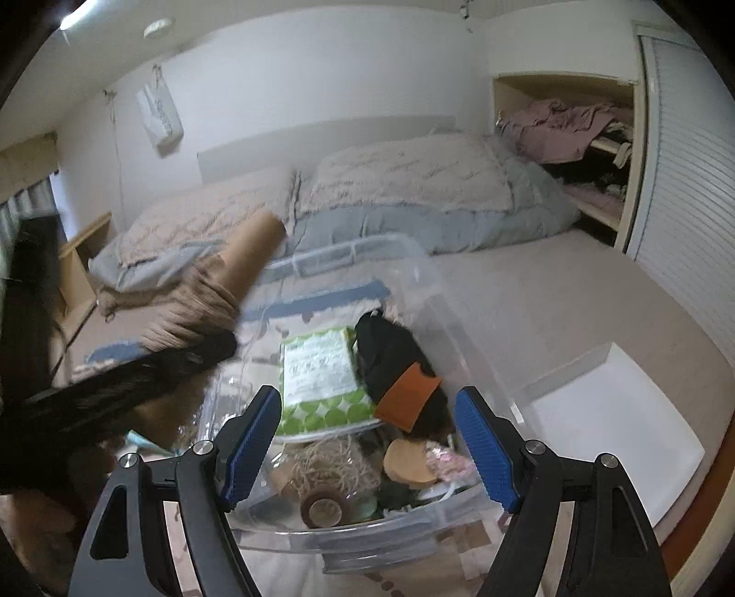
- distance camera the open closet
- about 65.1 cm
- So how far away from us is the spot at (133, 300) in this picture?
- about 73.9 cm
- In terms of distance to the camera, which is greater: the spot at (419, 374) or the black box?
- no black box in this image
